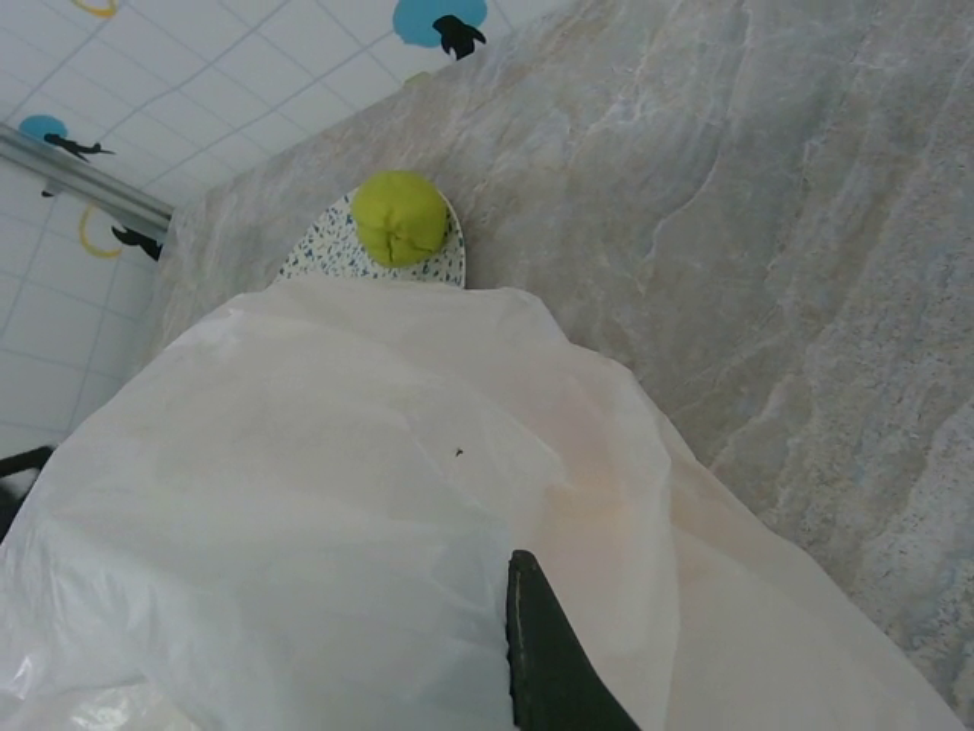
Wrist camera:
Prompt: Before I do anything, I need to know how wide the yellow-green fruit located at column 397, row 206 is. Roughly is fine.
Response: 6cm.

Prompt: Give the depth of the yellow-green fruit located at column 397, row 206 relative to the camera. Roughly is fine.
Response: 39cm.

